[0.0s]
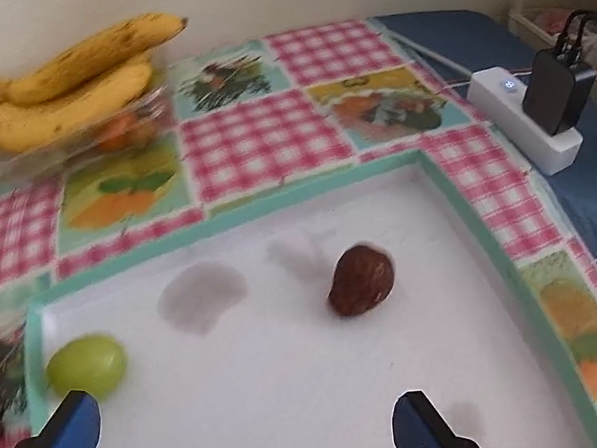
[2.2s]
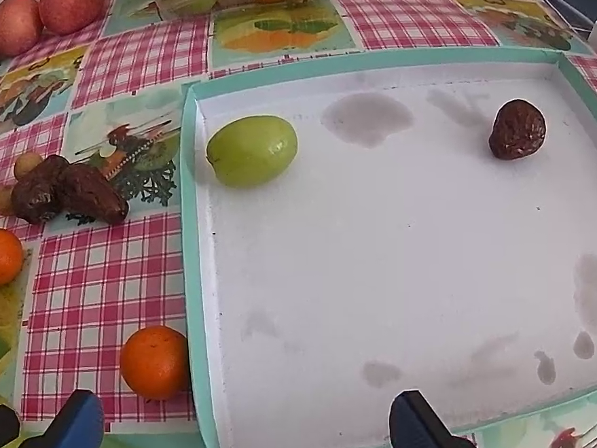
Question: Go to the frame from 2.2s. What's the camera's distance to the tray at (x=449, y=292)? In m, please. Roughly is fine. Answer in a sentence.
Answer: It's roughly 0.19 m from the lens.

